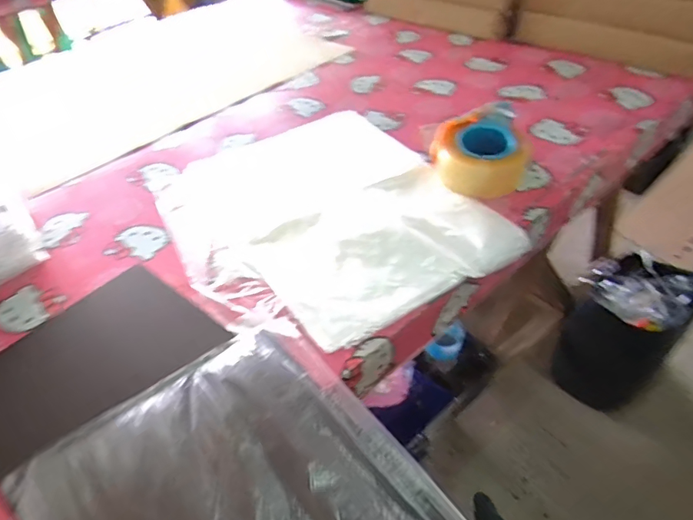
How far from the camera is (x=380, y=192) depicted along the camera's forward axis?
2.240 ft

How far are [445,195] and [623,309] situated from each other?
0.786 meters

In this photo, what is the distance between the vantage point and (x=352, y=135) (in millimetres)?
808

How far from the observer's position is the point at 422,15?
128.0 centimetres

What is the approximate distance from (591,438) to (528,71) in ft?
3.229

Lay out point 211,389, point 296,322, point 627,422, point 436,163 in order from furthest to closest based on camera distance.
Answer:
1. point 627,422
2. point 436,163
3. point 296,322
4. point 211,389

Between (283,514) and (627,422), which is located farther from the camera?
(627,422)

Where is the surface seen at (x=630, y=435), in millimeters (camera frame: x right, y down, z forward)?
(766, 482, 1334)

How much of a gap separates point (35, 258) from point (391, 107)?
669 millimetres

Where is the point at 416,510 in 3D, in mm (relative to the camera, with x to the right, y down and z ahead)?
(55, 201, 372)

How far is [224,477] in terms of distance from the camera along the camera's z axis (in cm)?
37.8

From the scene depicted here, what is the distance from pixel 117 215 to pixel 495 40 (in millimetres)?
881

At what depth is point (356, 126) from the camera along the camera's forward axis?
84.0 centimetres

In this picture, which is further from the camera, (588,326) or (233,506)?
(588,326)

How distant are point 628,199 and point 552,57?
4.704ft

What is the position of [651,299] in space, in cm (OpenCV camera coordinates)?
(74.6, 10.1, 123.8)

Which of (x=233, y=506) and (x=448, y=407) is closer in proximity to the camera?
(x=233, y=506)

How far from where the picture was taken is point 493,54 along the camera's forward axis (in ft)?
3.587

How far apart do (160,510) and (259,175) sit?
0.511m

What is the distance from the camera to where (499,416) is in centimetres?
143.6

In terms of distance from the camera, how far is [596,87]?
37.76 inches

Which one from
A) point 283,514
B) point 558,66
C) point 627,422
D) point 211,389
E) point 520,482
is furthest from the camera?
point 627,422

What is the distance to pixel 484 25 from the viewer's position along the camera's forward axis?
114.1 cm
